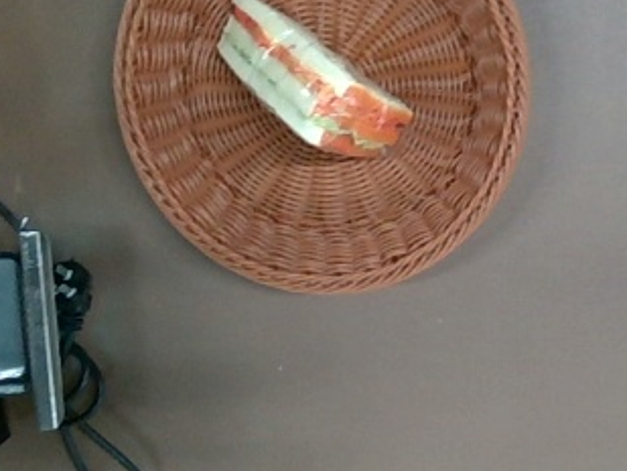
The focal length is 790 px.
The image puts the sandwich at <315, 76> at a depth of 50.4 centimeters.
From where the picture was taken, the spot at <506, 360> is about 64.3 centimeters away.
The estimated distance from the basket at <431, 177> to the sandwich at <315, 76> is 14.4 centimeters.
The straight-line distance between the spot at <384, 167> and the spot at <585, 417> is 27.5 centimeters.
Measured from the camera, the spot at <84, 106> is 64.6 centimeters away.
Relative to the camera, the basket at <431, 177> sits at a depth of 60.4 centimeters.
